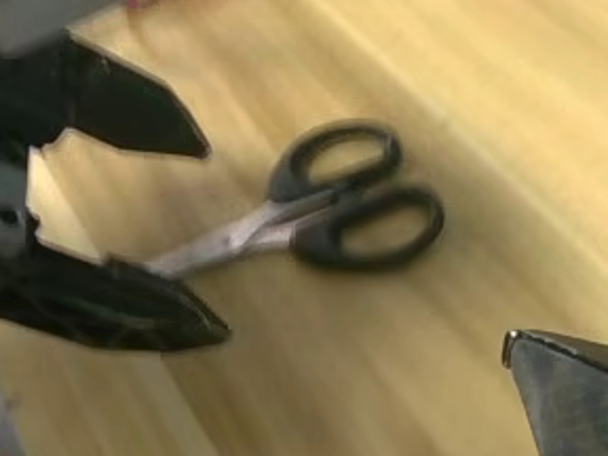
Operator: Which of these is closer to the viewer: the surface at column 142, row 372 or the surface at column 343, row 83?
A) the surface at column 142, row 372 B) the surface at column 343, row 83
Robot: A) the surface at column 142, row 372
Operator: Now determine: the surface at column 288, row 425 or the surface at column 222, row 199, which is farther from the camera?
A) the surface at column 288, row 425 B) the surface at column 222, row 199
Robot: B) the surface at column 222, row 199
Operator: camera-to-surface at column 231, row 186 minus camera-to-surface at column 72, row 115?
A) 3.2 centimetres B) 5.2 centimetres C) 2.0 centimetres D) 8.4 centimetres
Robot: D) 8.4 centimetres
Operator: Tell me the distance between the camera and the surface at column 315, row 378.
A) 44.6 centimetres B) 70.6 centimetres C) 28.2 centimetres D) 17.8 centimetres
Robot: C) 28.2 centimetres
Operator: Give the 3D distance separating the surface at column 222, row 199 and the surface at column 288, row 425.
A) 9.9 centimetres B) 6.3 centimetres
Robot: A) 9.9 centimetres
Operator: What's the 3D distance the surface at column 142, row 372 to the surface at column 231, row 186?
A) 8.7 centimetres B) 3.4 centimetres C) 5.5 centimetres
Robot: A) 8.7 centimetres
